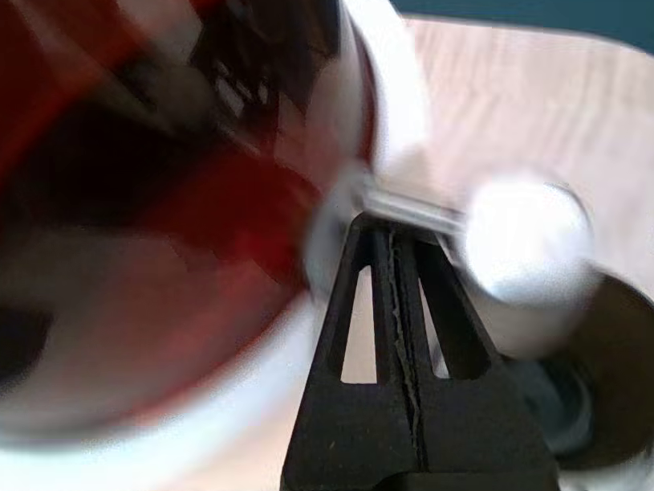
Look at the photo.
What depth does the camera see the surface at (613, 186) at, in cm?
36.7 centimeters
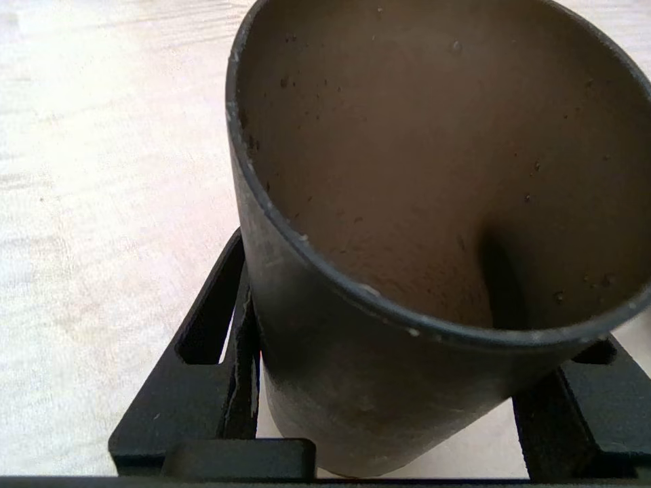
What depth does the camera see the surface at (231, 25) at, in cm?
30.7 centimeters
